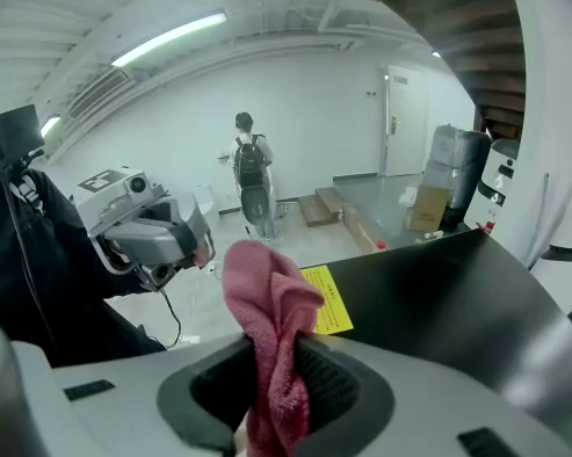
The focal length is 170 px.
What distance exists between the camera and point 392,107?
8.561 ft

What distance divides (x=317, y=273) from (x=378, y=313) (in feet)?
0.266

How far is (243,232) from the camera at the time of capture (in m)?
2.813

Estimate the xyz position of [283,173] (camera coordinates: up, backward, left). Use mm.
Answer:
(1014, -3172, 37)

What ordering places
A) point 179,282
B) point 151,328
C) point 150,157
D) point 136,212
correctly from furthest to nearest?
point 150,157 → point 179,282 → point 151,328 → point 136,212

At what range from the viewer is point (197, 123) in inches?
100.80

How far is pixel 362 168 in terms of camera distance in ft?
10.676

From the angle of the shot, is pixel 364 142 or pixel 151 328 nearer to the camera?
pixel 151 328

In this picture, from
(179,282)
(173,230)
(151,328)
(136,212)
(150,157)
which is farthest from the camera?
(150,157)

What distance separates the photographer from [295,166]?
313.1cm

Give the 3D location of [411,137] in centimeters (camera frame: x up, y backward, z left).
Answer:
(181.4, -288.1, -243.6)

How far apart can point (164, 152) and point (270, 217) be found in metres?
2.369

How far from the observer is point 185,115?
8.036 feet

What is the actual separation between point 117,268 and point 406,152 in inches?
164.80

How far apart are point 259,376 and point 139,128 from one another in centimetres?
396.5

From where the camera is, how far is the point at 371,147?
3.051 meters

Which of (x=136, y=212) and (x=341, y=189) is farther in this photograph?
(x=341, y=189)

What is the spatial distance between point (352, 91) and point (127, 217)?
141.02 inches

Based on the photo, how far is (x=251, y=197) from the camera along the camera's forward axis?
198.8cm

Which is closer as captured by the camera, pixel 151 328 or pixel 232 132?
pixel 151 328

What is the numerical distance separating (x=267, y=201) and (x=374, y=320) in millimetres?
1988

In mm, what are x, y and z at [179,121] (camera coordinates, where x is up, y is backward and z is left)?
(1877, -2478, 1774)

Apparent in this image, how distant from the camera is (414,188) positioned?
1.617m
